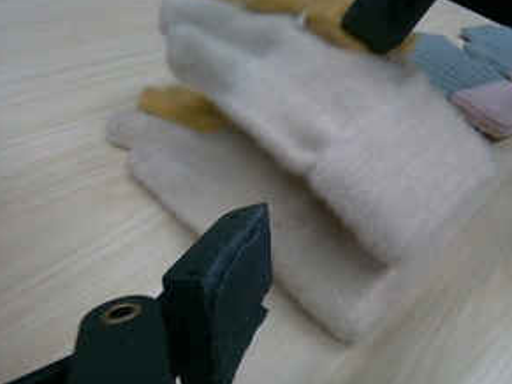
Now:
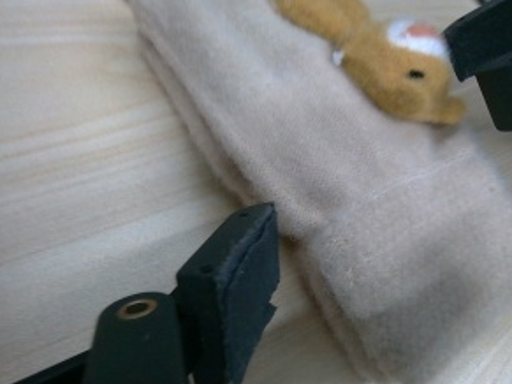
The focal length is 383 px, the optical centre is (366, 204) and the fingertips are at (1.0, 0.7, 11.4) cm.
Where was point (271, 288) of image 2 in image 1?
[263, 290]
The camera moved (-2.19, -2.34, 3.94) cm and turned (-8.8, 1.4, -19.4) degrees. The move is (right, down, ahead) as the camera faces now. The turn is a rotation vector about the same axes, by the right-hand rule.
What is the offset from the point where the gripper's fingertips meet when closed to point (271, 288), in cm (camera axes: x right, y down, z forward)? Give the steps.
In image 1: (263, 290)
Lens distortion: small
Corrected for the turn = (263, 290) rotated by (8.8, -1.4, 19.4) degrees = (242, 191)
Parallax in y = 191 - 288 = -97 px
Pixels from centre = 191 - 204 = -13 px
Depth = (focal length * move down - pixels from centre * move ahead) / parallax = (383 * (-2.34) - (-13) * 3.94) / (-97) = (-896.22 - (-51.22)) / (-97) = -845 / (-97) = 8.7 cm
Right of the camera = (x - centre x) * depth / focal length = (271 - 366) * 8.7 / 383 = -2.2 cm
Down from the camera = (y - centre y) * depth / focal length = (288 - 204) * 8.7 / 383 = 1.9 cm
Offset = (right, down, depth) - fingertips = (-2.2, 1.9, 8.7) - (1.0, 0.7, 11.4) = (-3.2, 1.2, -2.7) cm
Between the fingers? maybe
